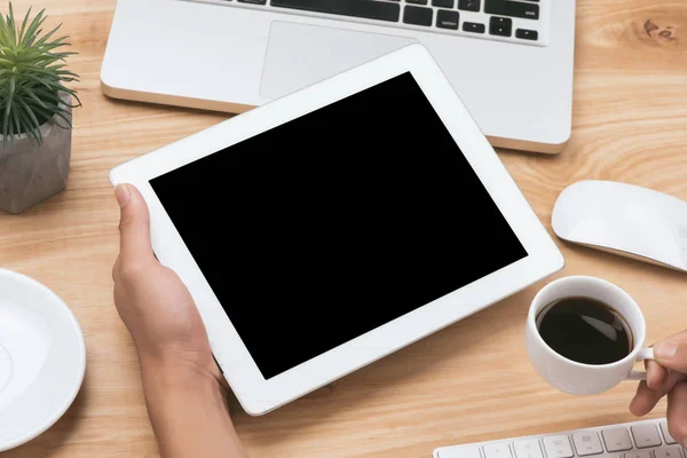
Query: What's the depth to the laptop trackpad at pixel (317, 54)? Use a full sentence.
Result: Measured from the camera, the laptop trackpad at pixel (317, 54) is 863 mm away.
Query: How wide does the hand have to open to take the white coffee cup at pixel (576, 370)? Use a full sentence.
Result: The real width of the white coffee cup at pixel (576, 370) is roughly 67 mm.
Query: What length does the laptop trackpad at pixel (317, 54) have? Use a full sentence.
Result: Taking its longest dimension, the laptop trackpad at pixel (317, 54) measures about 100 mm.
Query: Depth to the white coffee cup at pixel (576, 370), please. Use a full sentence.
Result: Seen from the camera, the white coffee cup at pixel (576, 370) lies at a depth of 718 mm.
